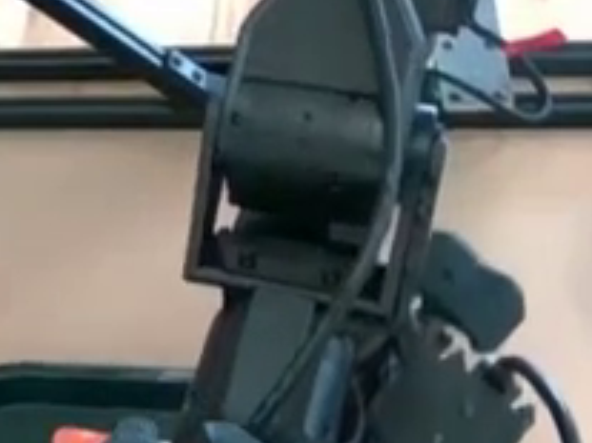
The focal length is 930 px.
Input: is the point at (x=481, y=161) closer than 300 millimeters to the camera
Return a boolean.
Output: False
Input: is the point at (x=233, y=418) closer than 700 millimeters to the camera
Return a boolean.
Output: True
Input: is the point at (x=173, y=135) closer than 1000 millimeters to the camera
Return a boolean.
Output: True
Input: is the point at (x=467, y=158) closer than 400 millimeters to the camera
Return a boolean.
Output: False
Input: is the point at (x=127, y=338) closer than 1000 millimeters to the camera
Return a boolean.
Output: True
